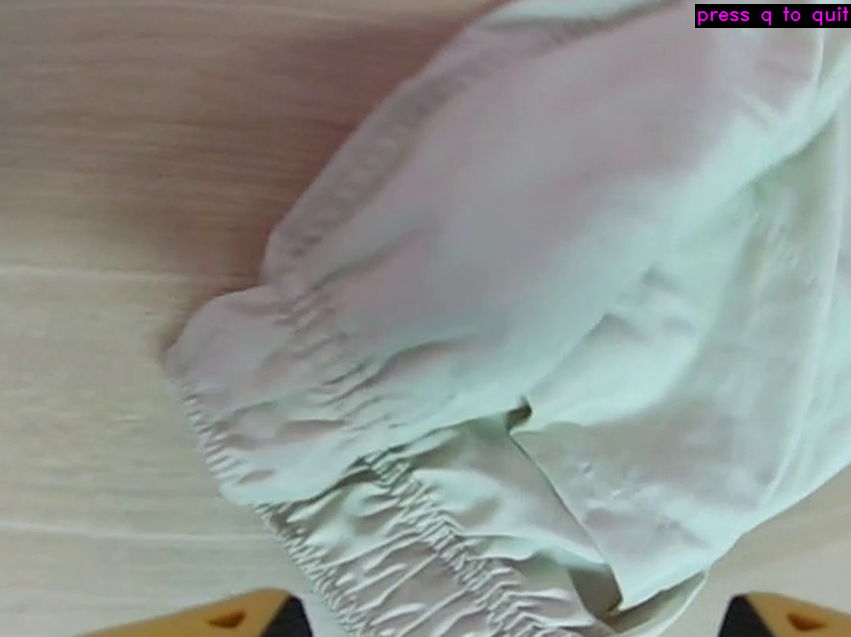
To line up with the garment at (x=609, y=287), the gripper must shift right.
